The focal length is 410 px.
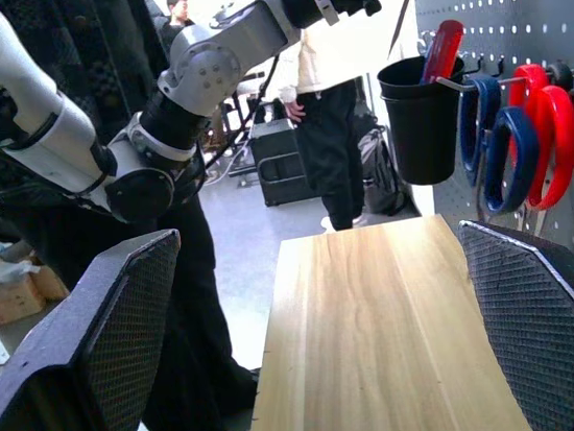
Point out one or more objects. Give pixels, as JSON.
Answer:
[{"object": "cardboard box", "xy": [7, 290]}]

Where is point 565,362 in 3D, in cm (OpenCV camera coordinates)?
(4.5, 2.4, 6.7)

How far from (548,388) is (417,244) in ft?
1.964

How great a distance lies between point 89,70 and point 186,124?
0.303 m

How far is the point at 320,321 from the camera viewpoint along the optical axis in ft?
1.733

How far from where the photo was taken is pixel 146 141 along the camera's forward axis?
394mm

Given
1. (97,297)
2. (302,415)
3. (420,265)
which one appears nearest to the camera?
(97,297)

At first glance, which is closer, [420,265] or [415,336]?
[415,336]

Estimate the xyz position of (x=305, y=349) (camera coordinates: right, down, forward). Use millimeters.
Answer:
(22, 159, 491)

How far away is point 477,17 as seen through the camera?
410 mm

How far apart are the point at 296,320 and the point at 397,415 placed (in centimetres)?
19.0

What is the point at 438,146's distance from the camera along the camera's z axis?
1.365 feet

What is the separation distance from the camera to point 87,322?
0.062 metres

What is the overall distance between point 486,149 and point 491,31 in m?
0.193

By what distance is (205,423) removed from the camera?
0.965 meters

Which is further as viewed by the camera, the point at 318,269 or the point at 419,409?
the point at 318,269

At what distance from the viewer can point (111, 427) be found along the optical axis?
6.5 cm

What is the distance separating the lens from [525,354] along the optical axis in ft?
0.256
